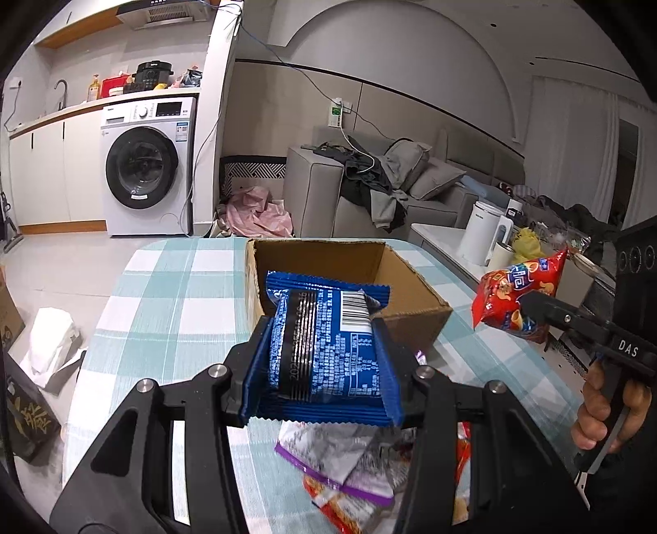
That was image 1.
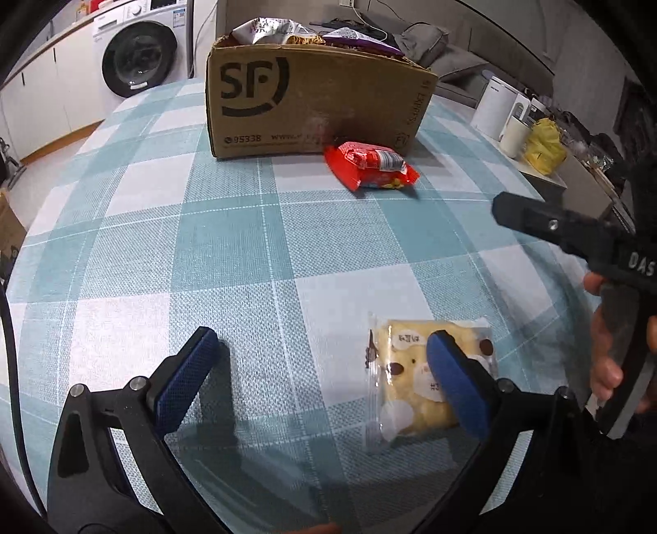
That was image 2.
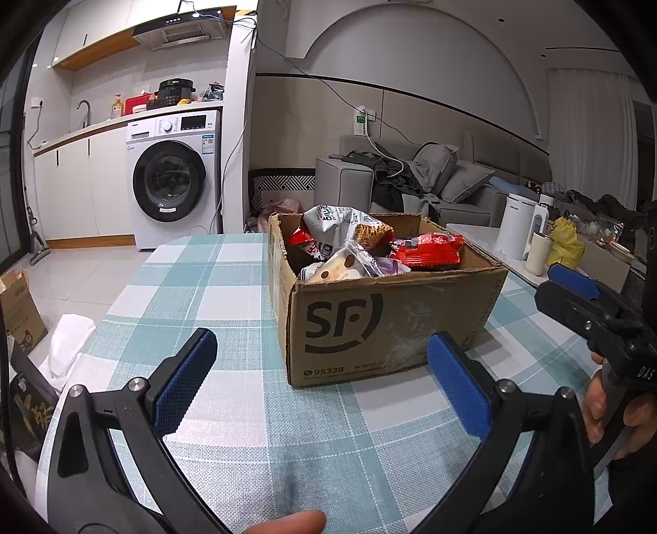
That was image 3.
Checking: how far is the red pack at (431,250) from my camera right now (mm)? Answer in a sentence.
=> The red pack at (431,250) has a depth from the camera of 226 mm.
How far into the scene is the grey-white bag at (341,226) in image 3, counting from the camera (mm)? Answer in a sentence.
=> Along the camera's viewing axis, the grey-white bag at (341,226) in image 3 is 243 mm out.
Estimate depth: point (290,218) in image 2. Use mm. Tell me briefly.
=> Point (290,218) in image 2 is at a depth of 190 mm.
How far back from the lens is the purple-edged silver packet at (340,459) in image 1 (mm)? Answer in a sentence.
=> In camera coordinates, the purple-edged silver packet at (340,459) in image 1 has a depth of 119 mm.
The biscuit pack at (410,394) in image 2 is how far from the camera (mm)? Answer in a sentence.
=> Looking through the camera, the biscuit pack at (410,394) in image 2 is about 96 mm away.
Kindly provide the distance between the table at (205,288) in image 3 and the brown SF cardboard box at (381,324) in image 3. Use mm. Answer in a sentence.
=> Taking depth into account, the table at (205,288) in image 3 and the brown SF cardboard box at (381,324) in image 3 are 244 mm apart.
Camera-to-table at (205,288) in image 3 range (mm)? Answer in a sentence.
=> The table at (205,288) in image 3 is at a depth of 315 mm.
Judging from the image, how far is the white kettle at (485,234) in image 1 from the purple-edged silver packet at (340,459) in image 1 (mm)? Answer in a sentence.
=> Measured in 3D, the distance from the white kettle at (485,234) in image 1 to the purple-edged silver packet at (340,459) in image 1 is 935 mm.
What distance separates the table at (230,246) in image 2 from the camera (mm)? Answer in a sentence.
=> The image puts the table at (230,246) in image 2 at a depth of 168 mm.
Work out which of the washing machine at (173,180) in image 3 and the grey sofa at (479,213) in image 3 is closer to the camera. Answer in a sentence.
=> Between the washing machine at (173,180) in image 3 and the grey sofa at (479,213) in image 3, the lens is nearest to the washing machine.
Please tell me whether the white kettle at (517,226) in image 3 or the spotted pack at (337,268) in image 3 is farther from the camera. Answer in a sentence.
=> Measured from the camera, the farther of the white kettle at (517,226) in image 3 and the spotted pack at (337,268) in image 3 is the white kettle.
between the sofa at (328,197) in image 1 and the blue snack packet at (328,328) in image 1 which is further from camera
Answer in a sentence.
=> Measured from the camera, the farther of the sofa at (328,197) in image 1 and the blue snack packet at (328,328) in image 1 is the sofa.
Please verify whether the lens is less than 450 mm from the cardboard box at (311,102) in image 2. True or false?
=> True
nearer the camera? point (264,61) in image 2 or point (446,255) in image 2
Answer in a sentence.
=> Looking at point (264,61) in image 2 and point (446,255) in image 2, what sits nearer the lens is point (264,61) in image 2.
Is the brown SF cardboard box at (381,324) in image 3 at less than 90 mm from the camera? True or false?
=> False
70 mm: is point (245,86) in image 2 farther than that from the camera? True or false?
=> True
